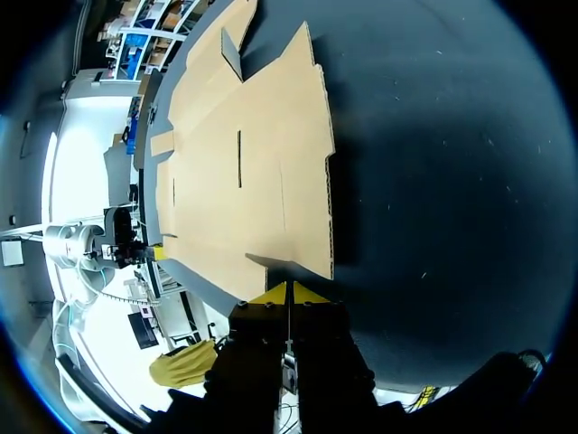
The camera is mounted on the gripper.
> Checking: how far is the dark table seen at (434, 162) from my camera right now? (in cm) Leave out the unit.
5.5
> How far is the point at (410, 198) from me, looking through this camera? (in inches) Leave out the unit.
2.5
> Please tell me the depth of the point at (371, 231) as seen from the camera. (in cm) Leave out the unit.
7.5
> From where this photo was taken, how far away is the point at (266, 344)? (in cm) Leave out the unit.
6.1
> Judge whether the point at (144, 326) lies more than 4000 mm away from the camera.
No.
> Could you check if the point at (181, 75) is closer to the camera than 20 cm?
No.
